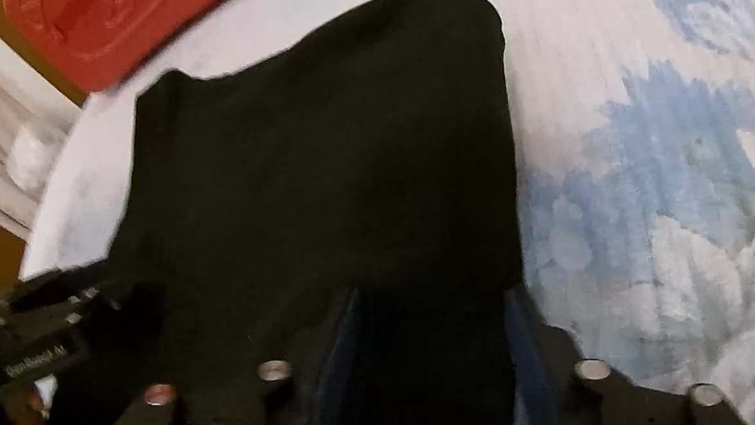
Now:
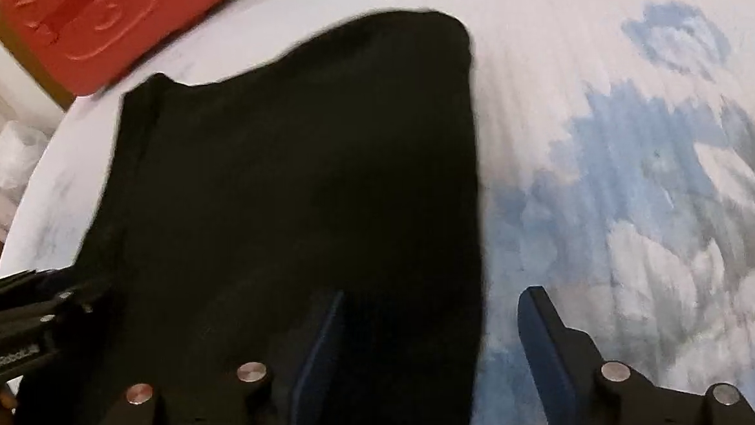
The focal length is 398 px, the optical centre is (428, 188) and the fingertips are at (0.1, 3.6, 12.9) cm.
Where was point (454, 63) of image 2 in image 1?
[482, 46]
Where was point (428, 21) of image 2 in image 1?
[452, 1]
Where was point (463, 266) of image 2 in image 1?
[497, 262]
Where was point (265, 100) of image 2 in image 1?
[285, 90]
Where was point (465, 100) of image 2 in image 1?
[495, 85]
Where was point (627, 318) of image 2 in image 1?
[670, 319]
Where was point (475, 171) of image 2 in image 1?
[511, 161]
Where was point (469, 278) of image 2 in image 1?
[506, 275]
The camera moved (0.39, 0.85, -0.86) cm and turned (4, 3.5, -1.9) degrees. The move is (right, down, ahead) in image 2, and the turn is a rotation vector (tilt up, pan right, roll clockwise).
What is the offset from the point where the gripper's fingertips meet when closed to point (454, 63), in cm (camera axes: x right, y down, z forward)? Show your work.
Match in image 1: (482, 46)
Lens distortion: too large to triangulate
Depth ≈ 17.0 cm
Right of the camera ≈ 1.2 cm
Down from the camera ≈ -5.5 cm
From the fingertips = (right, down, depth) - fingertips = (1.2, -5.5, 17.0) - (0.1, 3.6, 12.9) = (1.1, -9.1, 4.1) cm
Would the fingertips close on that exact spot? no
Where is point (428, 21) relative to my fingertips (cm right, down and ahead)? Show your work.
Match in image 1: (452, 1)
Lens distortion: too large to triangulate
Depth ≈ 17.6 cm
Right of the camera ≈ 0.0 cm
Down from the camera ≈ -7.9 cm
From the fingertips = (right, down, depth) - fingertips = (0.0, -7.9, 17.6) - (0.1, 3.6, 12.9) = (-0.1, -11.5, 4.7) cm
Would the fingertips close on that exact spot? no
